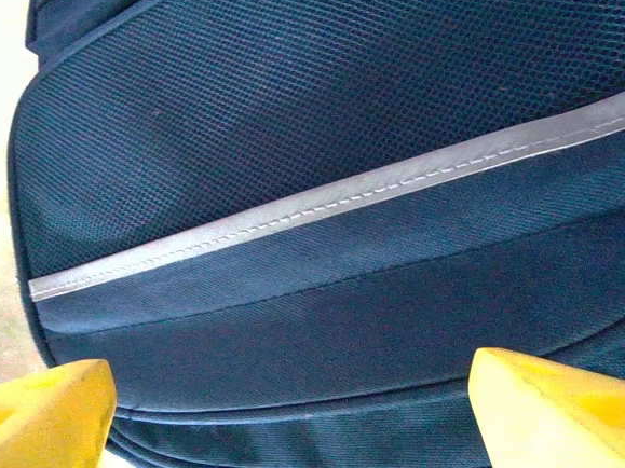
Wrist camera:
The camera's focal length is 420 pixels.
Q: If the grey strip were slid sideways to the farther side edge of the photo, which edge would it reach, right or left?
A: Left
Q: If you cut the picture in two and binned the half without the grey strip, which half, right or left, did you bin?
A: Left
